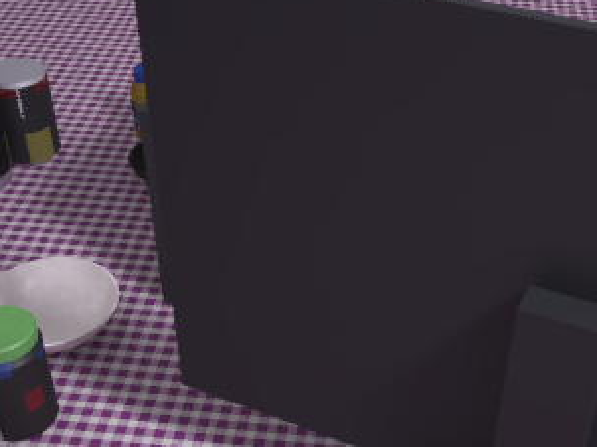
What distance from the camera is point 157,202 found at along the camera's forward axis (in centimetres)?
94.9

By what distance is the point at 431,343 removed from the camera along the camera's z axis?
0.658 metres

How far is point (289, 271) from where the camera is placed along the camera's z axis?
684 millimetres

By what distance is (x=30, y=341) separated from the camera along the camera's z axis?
82.2cm

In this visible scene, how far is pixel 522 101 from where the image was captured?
1.761 ft

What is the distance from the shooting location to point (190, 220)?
2.304 ft

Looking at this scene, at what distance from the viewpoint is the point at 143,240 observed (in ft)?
3.643

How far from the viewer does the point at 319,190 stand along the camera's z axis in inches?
24.96

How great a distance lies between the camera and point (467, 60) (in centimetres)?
53.9
